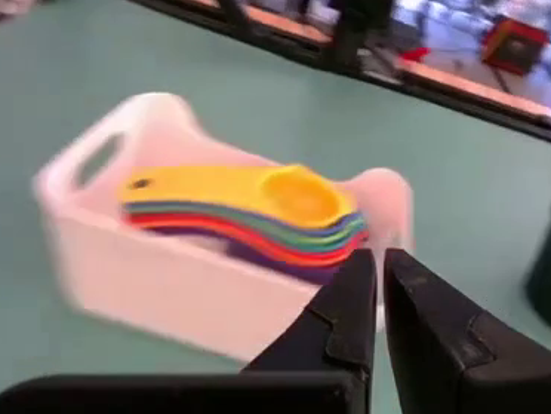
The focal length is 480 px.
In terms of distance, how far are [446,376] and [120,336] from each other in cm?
25.2

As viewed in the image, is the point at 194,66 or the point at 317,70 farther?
the point at 317,70

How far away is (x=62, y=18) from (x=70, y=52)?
8.6 cm

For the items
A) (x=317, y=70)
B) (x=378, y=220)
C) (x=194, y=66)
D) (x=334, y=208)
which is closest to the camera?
(x=334, y=208)

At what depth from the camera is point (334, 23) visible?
2.025 feet

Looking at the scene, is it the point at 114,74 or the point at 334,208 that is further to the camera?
the point at 114,74

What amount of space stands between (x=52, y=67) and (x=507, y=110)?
23.11 inches

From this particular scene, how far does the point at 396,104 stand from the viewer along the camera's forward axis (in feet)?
2.036

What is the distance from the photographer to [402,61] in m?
0.685

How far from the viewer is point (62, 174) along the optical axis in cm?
27.3

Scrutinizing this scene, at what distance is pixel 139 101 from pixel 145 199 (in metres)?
0.090

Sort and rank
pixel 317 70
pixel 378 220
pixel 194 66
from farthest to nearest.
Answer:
pixel 317 70 → pixel 194 66 → pixel 378 220

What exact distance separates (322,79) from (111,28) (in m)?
0.258

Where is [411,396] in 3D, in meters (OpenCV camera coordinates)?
(0.022, 0.031, 0.078)

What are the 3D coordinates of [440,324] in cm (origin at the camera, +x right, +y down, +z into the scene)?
(2.4, 1.7, 6.8)

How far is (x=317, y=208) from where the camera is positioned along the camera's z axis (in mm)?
286

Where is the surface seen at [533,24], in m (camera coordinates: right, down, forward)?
(1.922, -1.360, 3.340)

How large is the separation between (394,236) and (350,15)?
0.384 metres

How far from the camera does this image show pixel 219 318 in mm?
268

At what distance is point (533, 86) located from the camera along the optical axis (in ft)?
11.210

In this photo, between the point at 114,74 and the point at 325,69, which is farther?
the point at 325,69

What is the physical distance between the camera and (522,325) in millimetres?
358

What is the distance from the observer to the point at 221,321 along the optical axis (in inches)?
10.62
